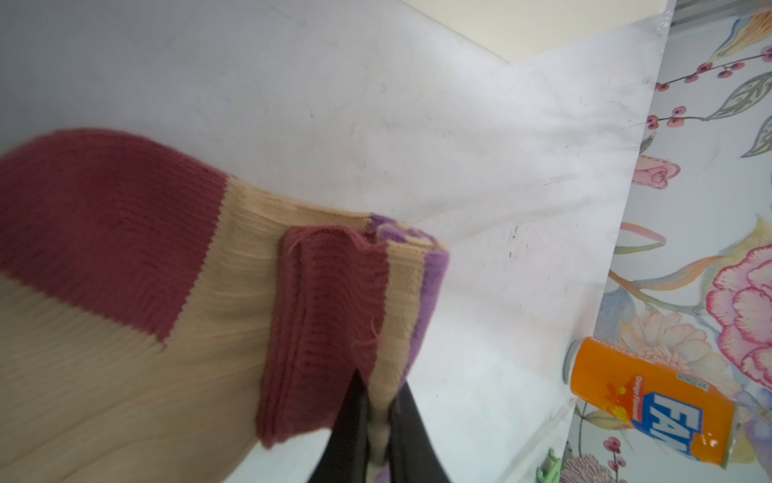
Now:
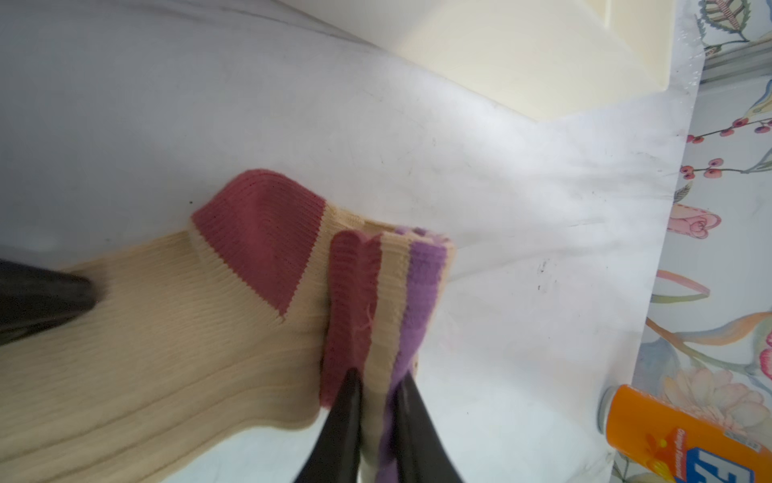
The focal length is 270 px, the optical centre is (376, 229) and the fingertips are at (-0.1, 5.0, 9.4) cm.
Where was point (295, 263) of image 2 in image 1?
[183, 267]
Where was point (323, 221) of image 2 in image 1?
[225, 207]
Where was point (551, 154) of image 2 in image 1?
[525, 104]
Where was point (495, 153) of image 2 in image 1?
[461, 103]
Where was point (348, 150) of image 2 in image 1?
[257, 100]
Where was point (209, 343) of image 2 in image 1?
[32, 399]
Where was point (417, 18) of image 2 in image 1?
out of view
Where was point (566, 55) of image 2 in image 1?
out of view
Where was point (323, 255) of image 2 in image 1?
[225, 254]
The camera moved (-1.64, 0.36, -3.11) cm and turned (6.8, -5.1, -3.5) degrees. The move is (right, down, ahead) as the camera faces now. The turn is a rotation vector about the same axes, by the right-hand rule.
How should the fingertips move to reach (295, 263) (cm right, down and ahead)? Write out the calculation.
Same point in image 1: (183, 267)
Lens distortion: small
Corrected for the turn = (183, 267) rotated by (-6.8, 5.1, 3.5) degrees = (211, 286)
Parallax in x = 211 - 295 = -84 px
Pixels from centre = 211 - 376 = -165 px
Depth = (focal length · move right - pixels from centre · move ahead) / parallax = (270 · (-1.64) - (-165) · (-3.11)) / (-84) = (-442.8 - 513.15) / (-84) = -955.95 / (-84) = 11.4 cm
Right of the camera = (x - centre x) · depth / focal length = (295 - 376) · 11.4 / 270 = -3.4 cm
Down from the camera = (y - centre y) · depth / focal length = (263 - 229) · 11.4 / 270 = 1.4 cm
From the fingertips = (right, down, depth) - fingertips = (-3.4, 1.4, 11.4) - (-0.1, 5.0, 9.4) = (-3.3, -3.6, 2.0) cm
Would the fingertips close on that exact spot? no
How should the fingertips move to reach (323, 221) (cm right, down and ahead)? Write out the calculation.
Same point in image 1: (225, 207)
Lens distortion: small
Corrected for the turn = (225, 207) rotated by (-6.8, 5.1, 3.5) degrees = (256, 231)
Parallax in x = 256 - 323 = -67 px
Pixels from centre = 256 - 376 = -120 px
Depth = (focal length · move right - pixels from centre · move ahead) / parallax = (270 · (-1.64) - (-120) · (-3.11)) / (-67) = (-442.8 - 373.2) / (-67) = -816 / (-67) = 12.2 cm
Right of the camera = (x - centre x) · depth / focal length = (323 - 376) · 12.2 / 270 = -2.4 cm
Down from the camera = (y - centre y) · depth / focal length = (221 - 229) · 12.2 / 270 = -0.4 cm
From the fingertips = (right, down, depth) - fingertips = (-2.4, -0.4, 12.2) - (-0.1, 5.0, 9.4) = (-2.3, -5.4, 2.8) cm
Would the fingertips close on that exact spot? no
